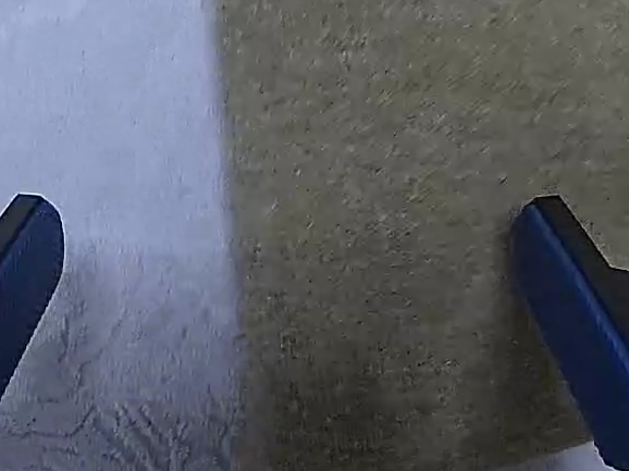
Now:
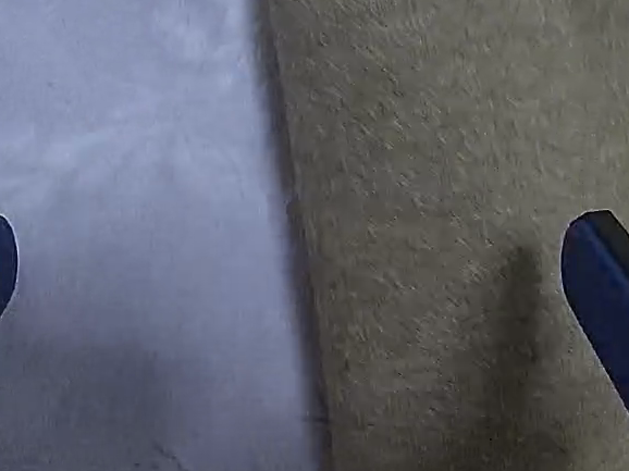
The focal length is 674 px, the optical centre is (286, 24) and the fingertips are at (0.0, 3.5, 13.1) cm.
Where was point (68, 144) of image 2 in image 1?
out of view
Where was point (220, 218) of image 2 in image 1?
[154, 8]
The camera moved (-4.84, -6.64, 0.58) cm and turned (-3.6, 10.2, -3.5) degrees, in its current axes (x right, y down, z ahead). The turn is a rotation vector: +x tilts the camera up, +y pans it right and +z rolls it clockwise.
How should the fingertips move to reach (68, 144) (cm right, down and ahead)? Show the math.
In image 1: out of view, so can't triangulate
Estimated depth ≈ 15.5 cm
Right of the camera ≈ -5.3 cm
Down from the camera ≈ 2.9 cm
Offset = (right, down, depth) − fingertips = (-5.3, 2.9, 15.5) − (0.0, 3.5, 13.1) = (-5.3, -0.6, 2.4) cm
Between the fingers? no
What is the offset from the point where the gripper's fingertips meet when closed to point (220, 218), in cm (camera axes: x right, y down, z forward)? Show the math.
In image 1: (154, 8)
Lens distortion: small
Corrected for the turn = (154, 8) rotated by (3.6, -10.2, 3.5) degrees = (25, -49)
Disparity in y = -49 − 218 = -267 px
Pixels from centre = -49 − 24 = -73 px
Depth = (focal length × move down − pixels from centre × move ahead) ÷ disparity = (674 × (-6.64) − (-73) × 0.58) ÷ (-267) = (-4475.36 − (-42.34)) ÷ (-267) = -4433.02 ÷ (-267) = 16.6 cm
Right of the camera = (x − centre x) × depth ÷ focal length = (220 − 286) × 16.6 ÷ 674 = -1.6 cm
Down from the camera = (y − centre y) × depth ÷ focal length = (218 − 24) × 16.6 ÷ 674 = 4.8 cm
Offset = (right, down, depth) − fingertips = (-1.6, 4.8, 16.6) − (0.0, 3.5, 13.1) = (-1.6, 1.3, 3.5) cm
Between the fingers? no
